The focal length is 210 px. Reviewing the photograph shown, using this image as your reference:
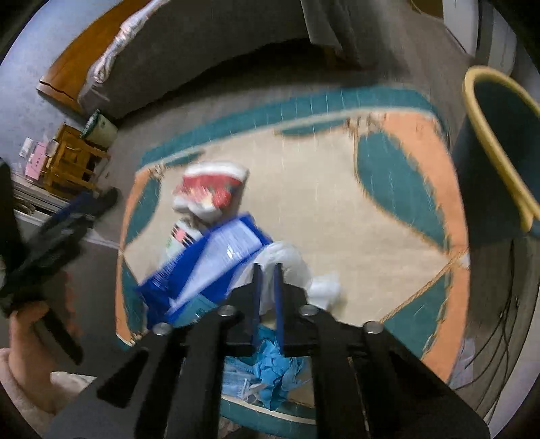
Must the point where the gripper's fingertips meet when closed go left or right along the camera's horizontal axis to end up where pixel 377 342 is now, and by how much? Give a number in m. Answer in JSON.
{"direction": "right", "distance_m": 0.038}

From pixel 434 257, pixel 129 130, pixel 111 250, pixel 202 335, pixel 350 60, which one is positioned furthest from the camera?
pixel 129 130

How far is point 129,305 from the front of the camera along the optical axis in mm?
282

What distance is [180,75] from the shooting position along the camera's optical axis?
0.70 meters

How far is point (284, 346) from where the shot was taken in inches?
2.50

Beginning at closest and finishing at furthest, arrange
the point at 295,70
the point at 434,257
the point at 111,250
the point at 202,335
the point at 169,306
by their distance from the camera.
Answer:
the point at 202,335 < the point at 434,257 < the point at 169,306 < the point at 111,250 < the point at 295,70

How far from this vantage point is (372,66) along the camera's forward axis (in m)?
0.48

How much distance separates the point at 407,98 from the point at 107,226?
1.23m

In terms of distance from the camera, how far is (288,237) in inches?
8.07

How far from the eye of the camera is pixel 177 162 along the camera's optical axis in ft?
1.00

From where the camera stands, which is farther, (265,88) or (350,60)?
(265,88)

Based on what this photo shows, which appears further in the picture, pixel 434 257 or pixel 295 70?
pixel 295 70

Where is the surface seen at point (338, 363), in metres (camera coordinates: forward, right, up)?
(0.049, 0.021, -0.043)

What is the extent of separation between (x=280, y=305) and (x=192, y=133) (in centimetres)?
31.2

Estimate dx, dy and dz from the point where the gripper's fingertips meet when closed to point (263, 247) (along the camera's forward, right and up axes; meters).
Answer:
(0.032, -0.004, 0.016)

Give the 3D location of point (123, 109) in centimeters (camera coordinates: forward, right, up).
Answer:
(102.0, -99.5, 76.8)

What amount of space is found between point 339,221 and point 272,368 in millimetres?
144

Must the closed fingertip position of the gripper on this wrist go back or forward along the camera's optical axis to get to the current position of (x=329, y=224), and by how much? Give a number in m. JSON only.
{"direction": "forward", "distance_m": 0.061}

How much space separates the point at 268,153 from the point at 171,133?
0.75 metres

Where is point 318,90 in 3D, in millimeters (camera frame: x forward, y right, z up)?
(533, 155, 402)

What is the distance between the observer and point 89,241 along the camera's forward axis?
32.2 centimetres

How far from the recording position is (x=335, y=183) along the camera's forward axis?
197 millimetres

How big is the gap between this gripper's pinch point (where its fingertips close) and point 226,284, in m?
0.04

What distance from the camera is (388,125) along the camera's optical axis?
0.18 meters

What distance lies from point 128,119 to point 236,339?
5.625 feet

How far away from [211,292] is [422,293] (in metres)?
0.18

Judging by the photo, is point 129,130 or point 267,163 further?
point 129,130
